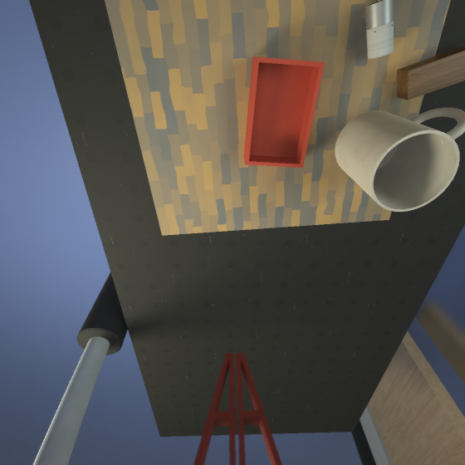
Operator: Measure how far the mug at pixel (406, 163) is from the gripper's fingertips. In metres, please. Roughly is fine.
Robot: 0.36
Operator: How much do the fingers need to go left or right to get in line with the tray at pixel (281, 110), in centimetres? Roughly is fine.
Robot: right by 7
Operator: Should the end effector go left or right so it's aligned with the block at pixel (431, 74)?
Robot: right
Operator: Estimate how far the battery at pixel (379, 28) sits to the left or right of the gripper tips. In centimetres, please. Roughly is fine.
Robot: right by 16
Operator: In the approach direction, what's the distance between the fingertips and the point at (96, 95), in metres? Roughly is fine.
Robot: 0.31
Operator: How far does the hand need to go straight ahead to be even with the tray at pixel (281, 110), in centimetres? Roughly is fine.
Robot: 31
